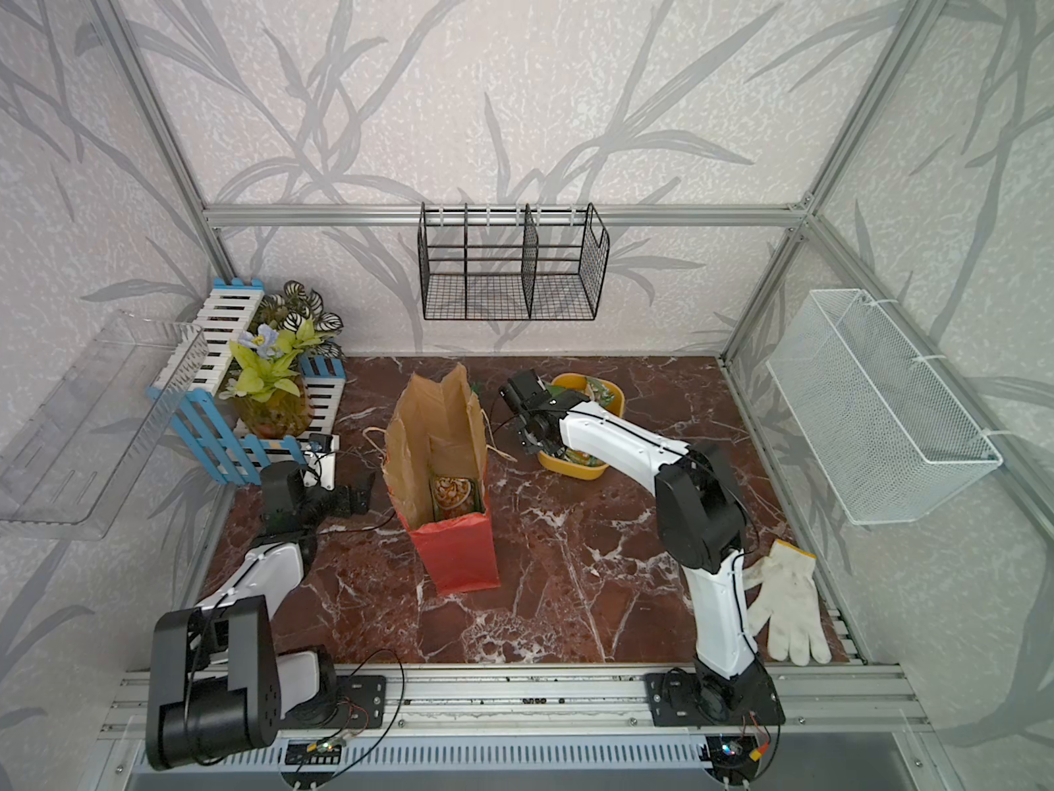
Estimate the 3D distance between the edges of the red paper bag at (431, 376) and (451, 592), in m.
0.375
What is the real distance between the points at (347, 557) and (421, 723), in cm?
30.3
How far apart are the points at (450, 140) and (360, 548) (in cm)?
77.0
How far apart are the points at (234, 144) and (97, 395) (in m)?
0.493
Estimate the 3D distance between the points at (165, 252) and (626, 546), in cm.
101.5
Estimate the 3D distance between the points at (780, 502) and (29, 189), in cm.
133.3
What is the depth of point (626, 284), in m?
1.125
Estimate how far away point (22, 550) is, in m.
0.612
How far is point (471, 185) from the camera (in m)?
0.942
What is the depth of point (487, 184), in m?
0.942
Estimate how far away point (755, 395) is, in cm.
118.6
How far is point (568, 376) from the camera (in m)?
1.106
